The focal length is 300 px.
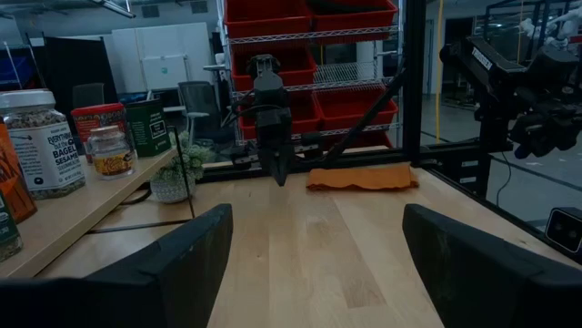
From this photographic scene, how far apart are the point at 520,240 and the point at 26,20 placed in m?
6.217

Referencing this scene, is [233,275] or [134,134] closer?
[233,275]

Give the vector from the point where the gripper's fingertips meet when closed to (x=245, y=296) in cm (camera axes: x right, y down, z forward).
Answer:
(-6.7, 13.6, 24.1)

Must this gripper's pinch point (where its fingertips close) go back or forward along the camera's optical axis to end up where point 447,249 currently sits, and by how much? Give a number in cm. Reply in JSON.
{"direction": "back", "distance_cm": 2.8}

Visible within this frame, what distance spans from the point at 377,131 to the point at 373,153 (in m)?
1.527

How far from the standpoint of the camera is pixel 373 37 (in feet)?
6.887

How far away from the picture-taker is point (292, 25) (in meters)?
1.958

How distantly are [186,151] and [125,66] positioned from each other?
503.7 cm

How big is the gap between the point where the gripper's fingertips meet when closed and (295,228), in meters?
0.397

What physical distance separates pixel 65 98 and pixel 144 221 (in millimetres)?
3722

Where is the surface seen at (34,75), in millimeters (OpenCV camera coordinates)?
(-3287, -1161, 3697)

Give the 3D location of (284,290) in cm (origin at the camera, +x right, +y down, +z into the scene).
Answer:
(-1.1, 14.9, 35.5)

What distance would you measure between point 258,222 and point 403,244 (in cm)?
24.3

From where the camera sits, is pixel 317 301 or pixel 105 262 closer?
pixel 317 301

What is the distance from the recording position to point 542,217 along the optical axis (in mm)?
2003

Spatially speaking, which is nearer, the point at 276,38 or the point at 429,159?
the point at 429,159

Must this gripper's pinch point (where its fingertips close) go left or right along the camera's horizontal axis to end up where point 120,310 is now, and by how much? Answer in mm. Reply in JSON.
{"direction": "left", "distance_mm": 38}

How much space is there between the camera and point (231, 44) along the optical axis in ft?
6.388

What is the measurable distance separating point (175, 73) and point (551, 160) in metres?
5.149

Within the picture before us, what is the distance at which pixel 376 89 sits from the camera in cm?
230.9

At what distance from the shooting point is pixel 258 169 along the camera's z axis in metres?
0.755

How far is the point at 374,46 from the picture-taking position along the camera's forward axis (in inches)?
94.81

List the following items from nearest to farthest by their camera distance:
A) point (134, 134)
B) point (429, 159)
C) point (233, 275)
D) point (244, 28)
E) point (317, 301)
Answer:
point (317, 301) < point (233, 275) < point (134, 134) < point (429, 159) < point (244, 28)

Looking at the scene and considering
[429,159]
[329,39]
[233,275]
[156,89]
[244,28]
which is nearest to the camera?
[233,275]

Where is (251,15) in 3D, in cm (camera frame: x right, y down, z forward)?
(-28.3, -102.1, 198.6)

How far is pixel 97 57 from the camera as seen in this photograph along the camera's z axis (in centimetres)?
380.0

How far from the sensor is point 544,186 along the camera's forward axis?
245.1 centimetres
